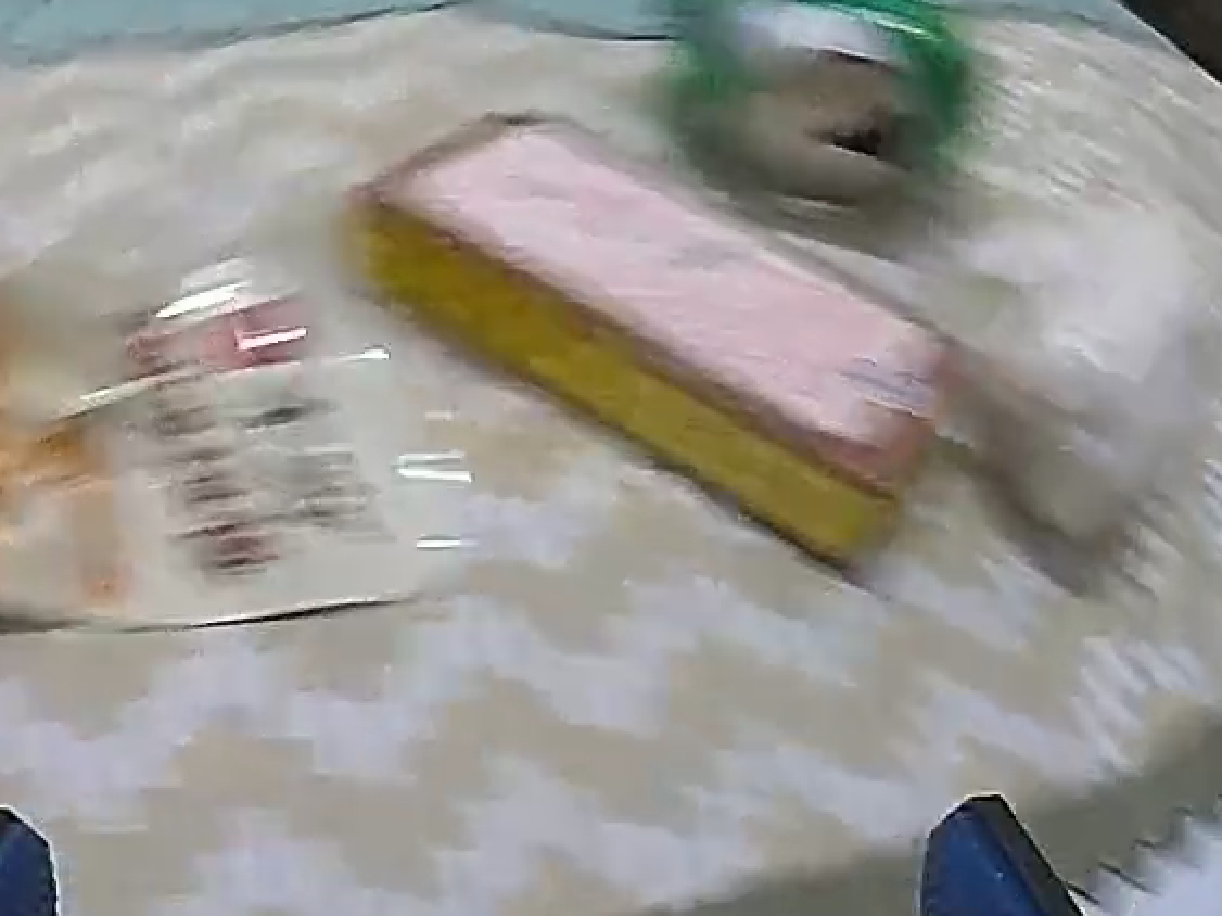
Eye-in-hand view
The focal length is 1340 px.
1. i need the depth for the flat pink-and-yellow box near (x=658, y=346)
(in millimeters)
Roughly 246 mm from the viewpoint.
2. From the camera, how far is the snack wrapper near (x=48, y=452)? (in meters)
About 0.216 m from the camera.
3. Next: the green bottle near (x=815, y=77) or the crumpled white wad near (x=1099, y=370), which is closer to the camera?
Pretty sure it's the crumpled white wad.
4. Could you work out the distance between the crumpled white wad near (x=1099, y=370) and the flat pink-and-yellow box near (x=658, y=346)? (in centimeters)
About 8.5 cm.
